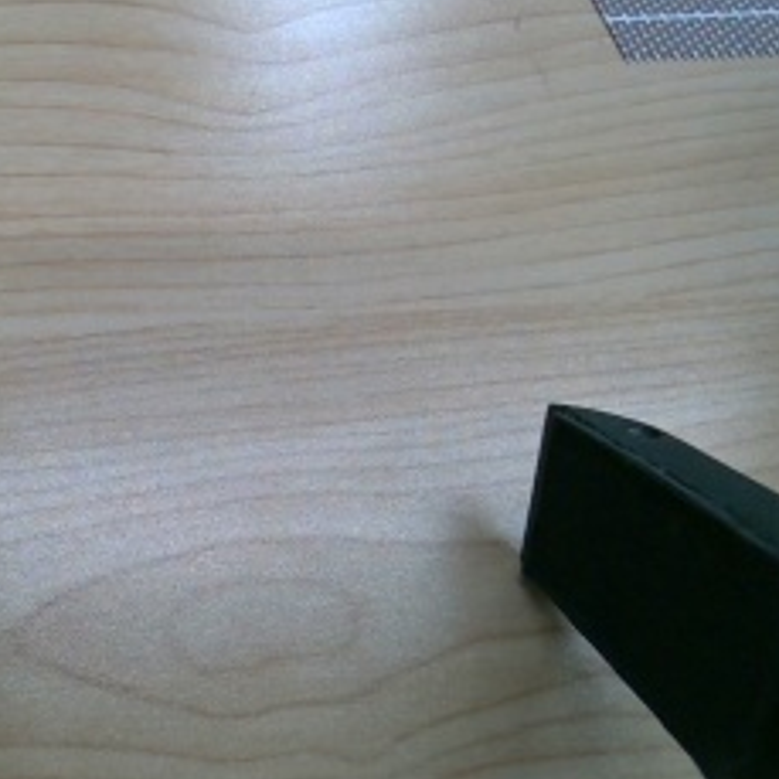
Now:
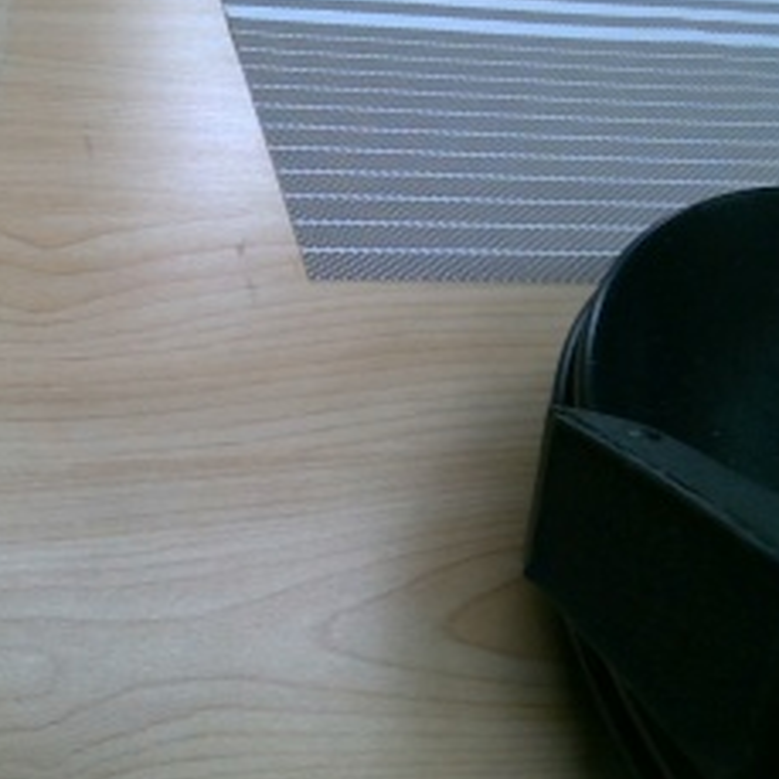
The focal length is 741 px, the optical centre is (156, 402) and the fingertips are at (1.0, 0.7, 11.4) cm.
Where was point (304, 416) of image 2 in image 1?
[653, 246]
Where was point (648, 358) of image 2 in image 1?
out of view
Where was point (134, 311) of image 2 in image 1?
[382, 108]
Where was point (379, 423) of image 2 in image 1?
[768, 253]
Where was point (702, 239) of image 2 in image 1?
out of view
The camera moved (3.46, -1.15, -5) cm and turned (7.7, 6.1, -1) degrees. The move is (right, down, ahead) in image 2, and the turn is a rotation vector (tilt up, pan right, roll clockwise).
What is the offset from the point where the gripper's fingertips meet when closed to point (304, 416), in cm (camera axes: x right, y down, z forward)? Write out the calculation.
Same point in image 1: (653, 246)
Lens distortion: small
Without the rotation = (653, 246) rotated by (-7.7, -6.1, 1) degrees = (540, 361)
Disparity in x = 540 − 304 = 236 px
Pixels from centre = 540 − 156 = 384 px
Depth = (focal length × move right − pixels from centre × move ahead) / disparity = (741 × 3.46 − 384 × (-5)) / 236 = (2563.86 − (-1920)) / 236 = 4483.86 / 236 = 19.0 cm
Right of the camera = (x − centre x) × depth / focal length = (304 − 156) × 19.0 / 741 = 3.8 cm
Down from the camera = (y − centre y) × depth / focal length = (416 − 402) × 19.0 / 741 = 0.4 cm
Offset = (right, down, depth) − fingertips = (3.8, 0.4, 19.0) − (1.0, 0.7, 11.4) = (2.8, -0.3, 7.6) cm
Would the fingertips close on that exact spot? no
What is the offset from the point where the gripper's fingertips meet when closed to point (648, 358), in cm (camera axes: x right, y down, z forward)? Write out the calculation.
Same point in image 1: out of view, so can't triangulate
Depth by eye ≈ 17.4 cm
Right of the camera ≈ 11.7 cm
Down from the camera ≈ -1.0 cm
Offset = (right, down, depth) − fingertips = (11.7, -1.0, 17.4) − (1.0, 0.7, 11.4) = (10.7, -1.7, 6.0) cm
Would the fingertips close on that exact spot? no
